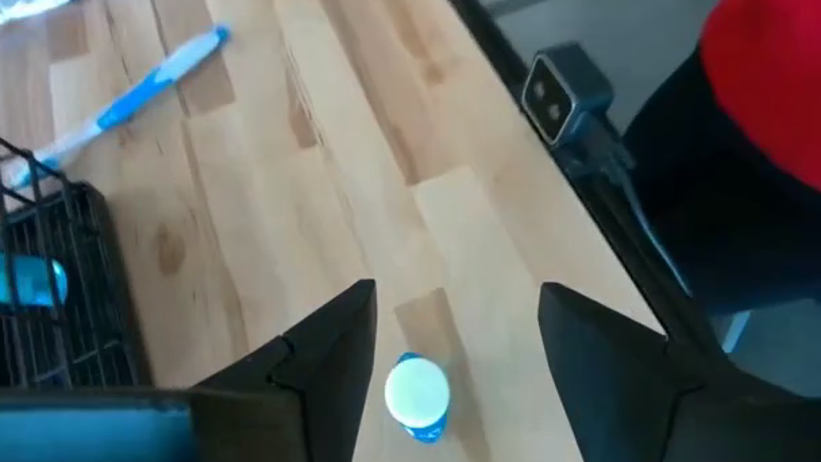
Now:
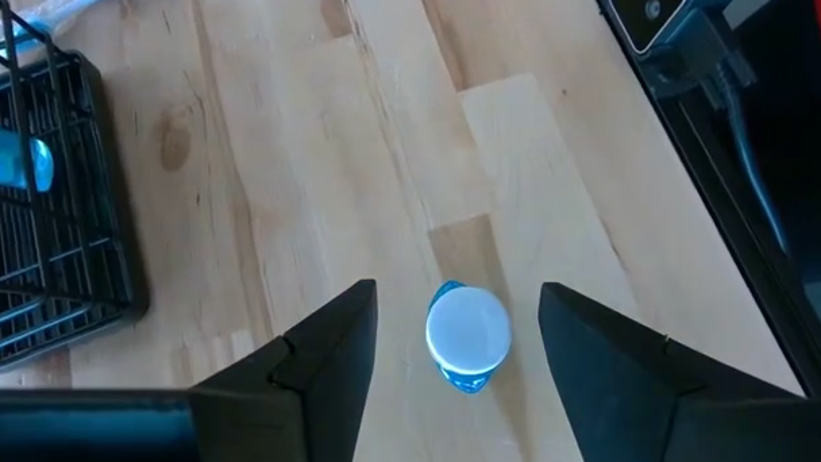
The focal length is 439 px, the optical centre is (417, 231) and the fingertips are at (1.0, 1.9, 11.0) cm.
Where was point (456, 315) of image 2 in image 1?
[409, 381]
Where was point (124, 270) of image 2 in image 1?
[132, 365]
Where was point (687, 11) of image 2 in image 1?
[579, 113]
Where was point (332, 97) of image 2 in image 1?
[305, 200]
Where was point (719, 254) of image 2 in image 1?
[636, 302]
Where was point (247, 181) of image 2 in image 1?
[236, 278]
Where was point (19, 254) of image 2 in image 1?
[49, 361]
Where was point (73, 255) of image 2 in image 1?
[92, 357]
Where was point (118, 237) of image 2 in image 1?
[125, 338]
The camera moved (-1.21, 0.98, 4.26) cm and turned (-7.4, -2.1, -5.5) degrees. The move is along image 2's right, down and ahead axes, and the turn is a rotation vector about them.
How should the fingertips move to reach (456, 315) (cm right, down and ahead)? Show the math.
Same point in image 1: (409, 381)
Lens distortion: small
With the camera's turn undone = (409, 381) rotated by (7.4, 2.1, 5.5) degrees = (414, 319)
Shift in x = 414 - 456 = -42 px
Pixels from centre = 414 - 417 = -3 px
Depth = (focal length × move right - pixels from centre × move ahead) / shift = (439 × (-1.21) - (-3) × 4.26) / (-42) = (-531.19 - (-12.78)) / (-42) = -518.41 / (-42) = 12.3 cm
Right of the camera = (x - centre x) × depth / focal length = (456 - 417) × 12.3 / 439 = 1.1 cm
Down from the camera = (y - centre y) × depth / focal length = (315 - 231) × 12.3 / 439 = 2.4 cm
Offset = (right, down, depth) - fingertips = (1.1, 2.4, 12.3) - (1.0, 1.9, 11.0) = (0.1, 0.5, 1.3) cm
If I closed now, would that point be between the fingertips? maybe
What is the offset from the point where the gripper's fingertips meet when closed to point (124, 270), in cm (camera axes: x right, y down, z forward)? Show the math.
Same point in image 1: (132, 365)
Lens distortion: small
With the camera's turn undone = (132, 365) rotated by (7.4, 2.1, 5.5) degrees = (153, 277)
Shift in x = 153 - 124 = 29 px
Pixels from centre = 153 - 417 = -264 px
Depth = (focal length × move right - pixels from centre × move ahead) / shift = (439 × (-1.21) - (-264) × 4.26) / 29 = (-531.19 - (-1124.64)) / 29 = 593.45 / 29 = 20.5 cm
Right of the camera ≈ -13.8 cm
Down from the camera ≈ 1.8 cm
Offset = (right, down, depth) - fingertips = (-13.8, 1.8, 20.5) - (1.0, 1.9, 11.0) = (-14.8, -0.1, 9.5) cm
If I closed now, would that point be between the fingertips? no
